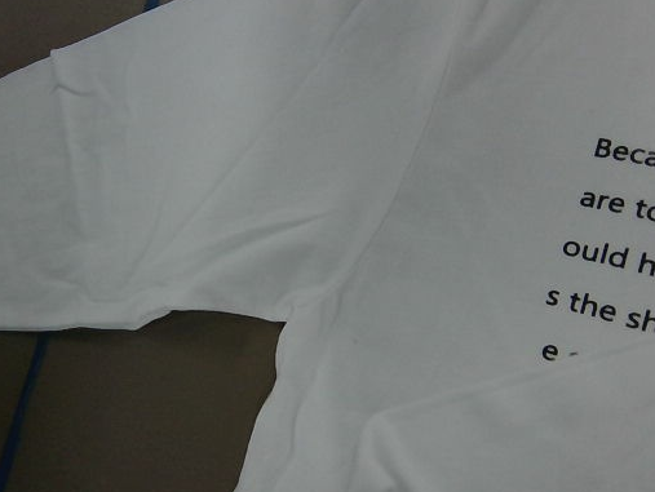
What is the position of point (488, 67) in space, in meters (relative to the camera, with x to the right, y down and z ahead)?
(0.078, -0.086, 0.291)

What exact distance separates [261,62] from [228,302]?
136 mm

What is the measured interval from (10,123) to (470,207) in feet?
1.005

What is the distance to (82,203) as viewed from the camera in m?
0.357

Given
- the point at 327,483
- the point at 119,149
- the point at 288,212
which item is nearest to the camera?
the point at 327,483

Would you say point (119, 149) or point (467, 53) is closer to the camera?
point (467, 53)

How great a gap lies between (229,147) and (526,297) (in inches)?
6.84

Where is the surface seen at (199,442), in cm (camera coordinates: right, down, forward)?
(-6.5, 10.0, 30.4)

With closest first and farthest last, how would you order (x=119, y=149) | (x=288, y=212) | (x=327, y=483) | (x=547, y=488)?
(x=547, y=488)
(x=327, y=483)
(x=288, y=212)
(x=119, y=149)

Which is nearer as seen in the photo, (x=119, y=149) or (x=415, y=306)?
(x=415, y=306)

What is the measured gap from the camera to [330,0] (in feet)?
1.075

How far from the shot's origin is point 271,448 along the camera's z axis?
0.289 m

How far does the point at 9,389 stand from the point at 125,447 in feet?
0.298

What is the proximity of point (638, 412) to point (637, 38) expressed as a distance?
16.2 centimetres

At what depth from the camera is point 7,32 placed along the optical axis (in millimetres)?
410

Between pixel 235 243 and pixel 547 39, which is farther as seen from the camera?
pixel 235 243

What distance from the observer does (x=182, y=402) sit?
0.311 meters

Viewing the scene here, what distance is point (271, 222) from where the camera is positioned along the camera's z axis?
0.313 metres

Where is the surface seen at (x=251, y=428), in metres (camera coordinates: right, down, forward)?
(-0.038, 0.091, 0.297)

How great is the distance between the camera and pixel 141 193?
344 mm

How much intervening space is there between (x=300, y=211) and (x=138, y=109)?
0.423 ft

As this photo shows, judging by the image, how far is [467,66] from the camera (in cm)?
29.5

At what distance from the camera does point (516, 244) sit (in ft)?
0.891
